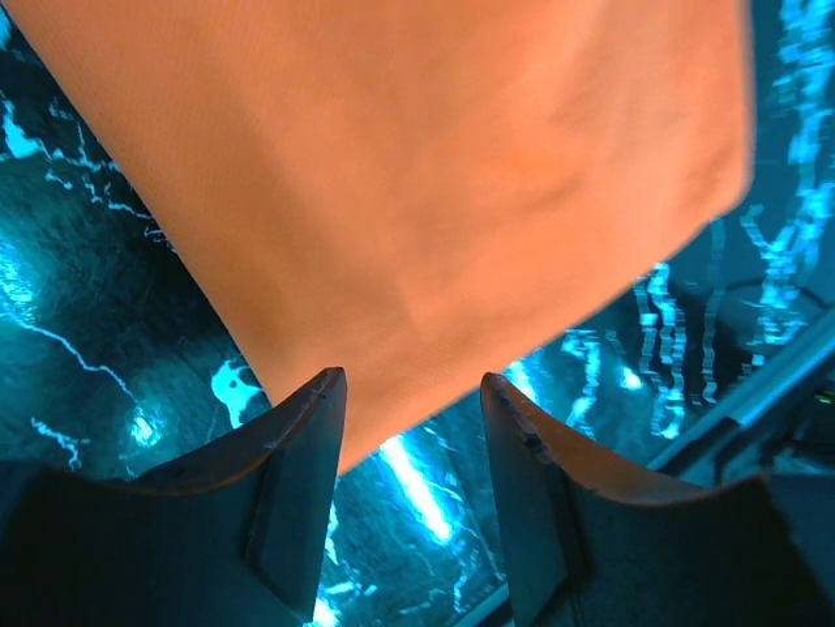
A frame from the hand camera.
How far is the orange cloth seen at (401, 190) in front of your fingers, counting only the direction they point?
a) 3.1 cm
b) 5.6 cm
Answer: b
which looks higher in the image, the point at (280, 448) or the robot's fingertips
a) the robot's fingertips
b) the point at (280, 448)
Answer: a
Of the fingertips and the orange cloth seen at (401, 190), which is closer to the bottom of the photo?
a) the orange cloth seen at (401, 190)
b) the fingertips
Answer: b
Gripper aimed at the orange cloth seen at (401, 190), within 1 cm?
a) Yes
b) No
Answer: b
